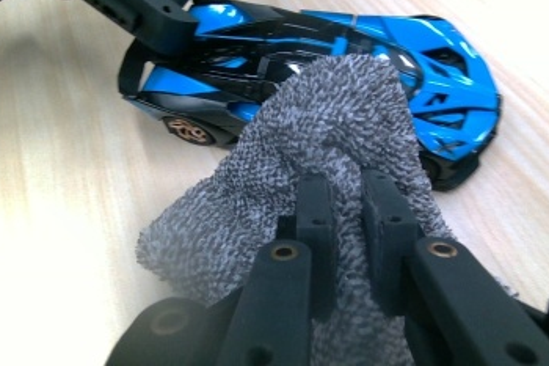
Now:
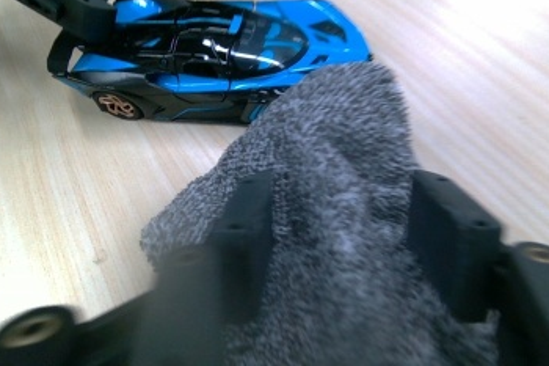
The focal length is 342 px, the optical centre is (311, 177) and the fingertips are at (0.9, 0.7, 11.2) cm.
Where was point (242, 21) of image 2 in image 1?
[346, 45]
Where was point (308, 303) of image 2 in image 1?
out of view
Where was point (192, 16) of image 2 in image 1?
[285, 34]
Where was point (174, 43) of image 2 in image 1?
[264, 67]
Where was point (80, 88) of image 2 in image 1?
[150, 111]
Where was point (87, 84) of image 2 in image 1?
[157, 107]
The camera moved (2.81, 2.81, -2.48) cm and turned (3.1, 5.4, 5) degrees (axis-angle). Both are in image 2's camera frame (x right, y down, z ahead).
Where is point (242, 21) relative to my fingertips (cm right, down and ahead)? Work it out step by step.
Match in image 1: (346, 45)
Lens distortion: small
Without the rotation = (346, 45) rotated by (-3.1, -5.4, -5) degrees = (303, 65)
Shift in x = 303 - 242 = 61 px
Pixels from centre = 303 - 311 = -8 px
Depth = (focal length · move right - pixels from centre · move ahead) / shift = (342 · 2.81 - (-8) · (-2.48)) / 61 = (961.02 - 19.84) / 61 = 941.18 / 61 = 15.4 cm
Right of the camera = (x - centre x) · depth / focal length = (242 - 311) · 15.4 / 342 = -3.1 cm
Down from the camera = (y - centre y) · depth / focal length = (21 - 177) · 15.4 / 342 = -7.0 cm
Offset = (right, down, depth) - fingertips = (-3.1, -7.0, 15.4) - (0.9, 0.7, 11.2) = (-4.0, -7.7, 4.2) cm
Would closing now pinch that exact spot? no
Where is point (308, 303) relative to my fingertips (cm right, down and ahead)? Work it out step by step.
Match in image 1: out of view, so can't triangulate
Estimated depth ≈ 8.3 cm
Right of the camera = (x - centre x) · depth / focal length = (308 - 311) · 8.3 / 342 = -0.1 cm
Down from the camera = (y - centre y) · depth / focal length = (303 - 177) · 8.3 / 342 = 3.1 cm
Offset = (right, down, depth) - fingertips = (-0.1, 3.1, 8.3) - (0.9, 0.7, 11.2) = (-1.0, 2.4, -2.9) cm
Would closing now pinch that exact spot? maybe
